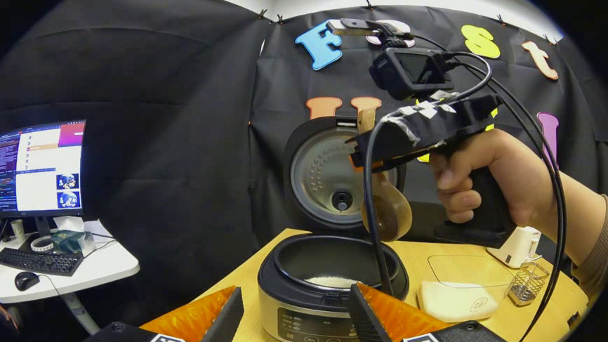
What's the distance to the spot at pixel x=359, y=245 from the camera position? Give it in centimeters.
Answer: Approximately 36.3 centimeters
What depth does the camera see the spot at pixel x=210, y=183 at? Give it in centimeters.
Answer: Approximately 87.5 centimeters
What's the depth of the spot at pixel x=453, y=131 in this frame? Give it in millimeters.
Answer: Approximately 131 millimeters
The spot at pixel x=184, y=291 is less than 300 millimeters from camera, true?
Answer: No
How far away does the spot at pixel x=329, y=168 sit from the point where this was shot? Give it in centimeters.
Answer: Approximately 38.9 centimeters
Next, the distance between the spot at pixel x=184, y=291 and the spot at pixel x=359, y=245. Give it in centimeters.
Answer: Approximately 86.7 centimeters
